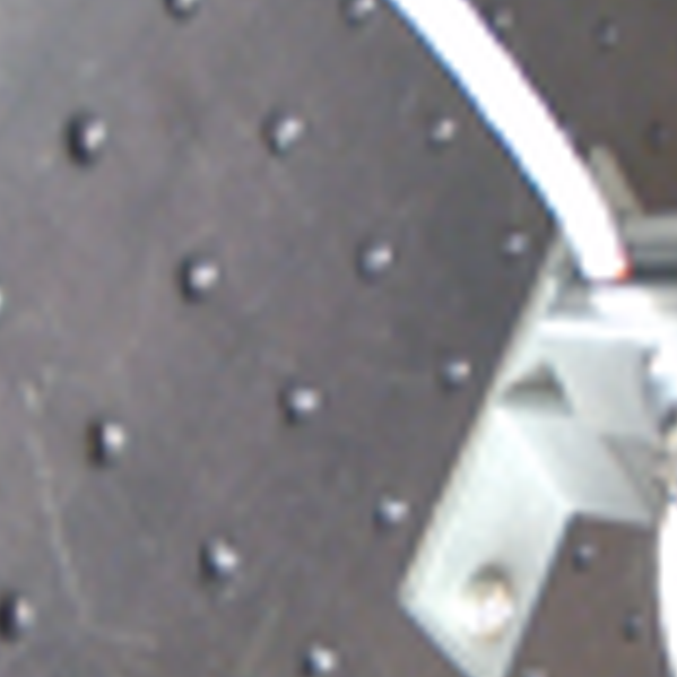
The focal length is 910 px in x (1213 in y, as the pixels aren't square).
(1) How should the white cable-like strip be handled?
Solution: Gently, without pulling or sharply bending it.
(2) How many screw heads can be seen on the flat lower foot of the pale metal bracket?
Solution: There is one screw head on the foot.
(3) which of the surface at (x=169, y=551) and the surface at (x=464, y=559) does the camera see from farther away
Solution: The surface at (x=464, y=559) is deeper.
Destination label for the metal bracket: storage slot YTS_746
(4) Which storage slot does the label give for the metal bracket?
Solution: The label gives storage slot YTS_746.
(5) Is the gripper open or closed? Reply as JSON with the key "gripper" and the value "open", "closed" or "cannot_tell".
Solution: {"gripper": "cannot_tell"}
